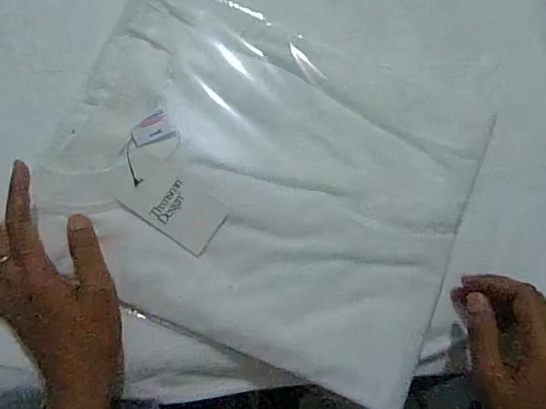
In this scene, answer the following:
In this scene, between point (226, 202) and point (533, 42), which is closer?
point (226, 202)

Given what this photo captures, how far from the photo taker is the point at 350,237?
0.36 m

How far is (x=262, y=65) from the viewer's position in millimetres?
396

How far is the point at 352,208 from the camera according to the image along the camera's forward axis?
1.203 ft

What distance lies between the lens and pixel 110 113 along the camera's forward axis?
1.203 ft

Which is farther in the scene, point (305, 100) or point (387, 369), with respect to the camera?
point (305, 100)

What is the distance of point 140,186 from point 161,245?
48 millimetres

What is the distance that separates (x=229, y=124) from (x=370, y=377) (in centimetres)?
21.9

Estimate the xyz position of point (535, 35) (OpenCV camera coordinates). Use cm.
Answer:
(24.6, -15.9, 44.7)

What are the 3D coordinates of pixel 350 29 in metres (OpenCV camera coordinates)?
(0.070, -0.158, 0.424)

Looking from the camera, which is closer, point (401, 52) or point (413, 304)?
point (413, 304)

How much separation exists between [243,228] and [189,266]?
0.163 feet

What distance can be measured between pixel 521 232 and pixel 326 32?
238 millimetres

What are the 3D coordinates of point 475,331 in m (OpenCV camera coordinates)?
(0.147, 0.092, 0.345)

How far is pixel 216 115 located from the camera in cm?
37.6

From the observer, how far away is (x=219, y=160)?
0.37 m

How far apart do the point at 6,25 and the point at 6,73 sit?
0.05 metres

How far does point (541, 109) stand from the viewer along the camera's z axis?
422 mm

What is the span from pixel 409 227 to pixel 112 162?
0.24 metres

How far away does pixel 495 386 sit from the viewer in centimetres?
33.2

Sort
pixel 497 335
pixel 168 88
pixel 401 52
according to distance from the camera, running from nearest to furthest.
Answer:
pixel 497 335
pixel 168 88
pixel 401 52

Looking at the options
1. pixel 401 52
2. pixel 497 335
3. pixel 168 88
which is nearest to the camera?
pixel 497 335

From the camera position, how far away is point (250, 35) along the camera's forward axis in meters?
0.41
